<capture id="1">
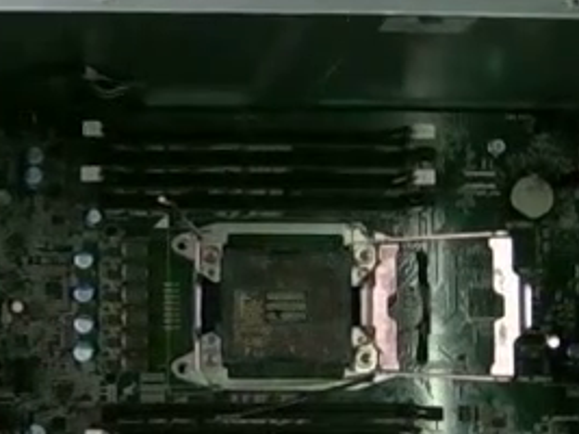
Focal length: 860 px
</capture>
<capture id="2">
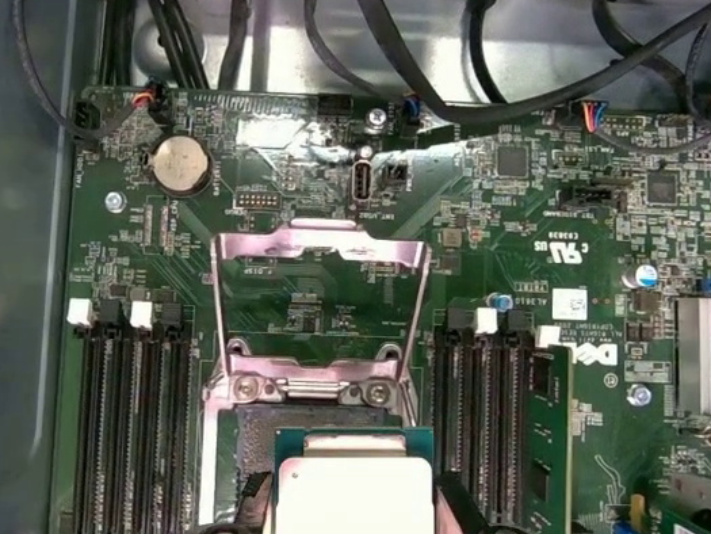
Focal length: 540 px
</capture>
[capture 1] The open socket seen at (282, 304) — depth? Roughly 0.395 metres from the viewpoint.
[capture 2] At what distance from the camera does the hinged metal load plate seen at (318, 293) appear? Looks like 0.196 metres.
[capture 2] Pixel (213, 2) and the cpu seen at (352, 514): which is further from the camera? Pixel (213, 2) is further.
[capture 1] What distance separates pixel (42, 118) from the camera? Roughly 0.387 metres from the viewpoint.
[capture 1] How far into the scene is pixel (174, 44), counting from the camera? Looks like 0.289 metres.
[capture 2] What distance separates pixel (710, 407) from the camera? Approximately 0.196 metres.
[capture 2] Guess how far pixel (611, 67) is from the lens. Around 0.197 metres.
